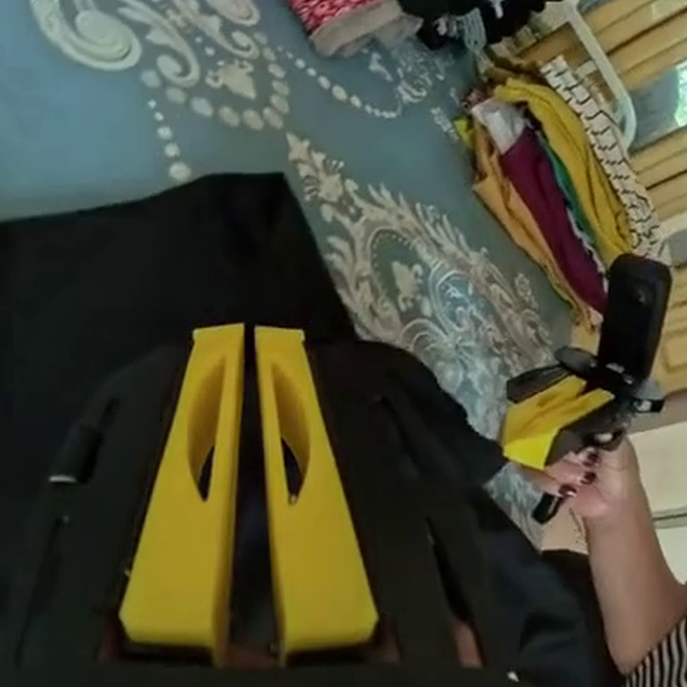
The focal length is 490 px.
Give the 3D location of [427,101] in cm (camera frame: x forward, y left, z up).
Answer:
(63.3, -12.5, 33.1)

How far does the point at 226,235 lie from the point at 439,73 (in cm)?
59.9

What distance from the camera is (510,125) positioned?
25.96 inches

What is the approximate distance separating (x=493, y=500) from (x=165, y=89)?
17.36 inches

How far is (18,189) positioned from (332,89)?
13.73 inches

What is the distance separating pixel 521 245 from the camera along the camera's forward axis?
695mm

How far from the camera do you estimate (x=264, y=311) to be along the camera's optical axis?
0.970 feet

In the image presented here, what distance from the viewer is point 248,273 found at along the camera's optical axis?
0.295 m

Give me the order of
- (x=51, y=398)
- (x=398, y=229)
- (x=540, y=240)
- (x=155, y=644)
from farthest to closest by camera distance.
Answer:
(x=540, y=240), (x=398, y=229), (x=51, y=398), (x=155, y=644)

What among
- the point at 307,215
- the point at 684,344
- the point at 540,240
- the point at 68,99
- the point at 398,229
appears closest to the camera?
the point at 68,99

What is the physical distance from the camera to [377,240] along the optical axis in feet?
1.414

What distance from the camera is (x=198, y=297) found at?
263mm

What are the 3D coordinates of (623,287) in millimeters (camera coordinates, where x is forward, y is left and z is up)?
(315, -196, 39)

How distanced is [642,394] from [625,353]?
0.034 m

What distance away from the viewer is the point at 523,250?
70.3 centimetres

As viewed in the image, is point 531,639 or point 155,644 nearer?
point 155,644

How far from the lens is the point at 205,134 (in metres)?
0.322

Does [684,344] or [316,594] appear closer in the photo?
[316,594]

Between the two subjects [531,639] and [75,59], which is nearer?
[75,59]

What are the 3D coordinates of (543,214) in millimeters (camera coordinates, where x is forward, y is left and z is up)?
(675, -294, 184)

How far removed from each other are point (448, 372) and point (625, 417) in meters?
0.182

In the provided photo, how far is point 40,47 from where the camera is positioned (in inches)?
9.44

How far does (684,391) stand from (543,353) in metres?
1.471
